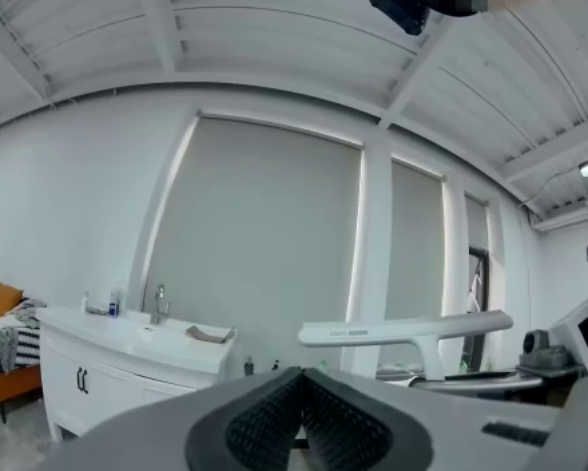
### What's the z-distance of the spot at (162, 364) from the camera?
(A) 61 cm
(B) 103 cm
(C) 174 cm
(D) 295 cm
(A)

### What depth does the camera see the spot at (139, 245) at?
(A) 618 cm
(B) 360 cm
(C) 209 cm
(D) 122 cm
(D)

### Guess how far the spot at (219, 368) is from the lens.
(A) 65 cm
(B) 42 cm
(A)

### I want to know how far the spot at (316, 153) is from the camera.
(A) 180 cm
(B) 263 cm
(A)

### Tell me how far it is between the spot at (173, 114) and the spot at (139, 245).
(A) 114 cm
(B) 70 cm
(C) 43 cm
(A)

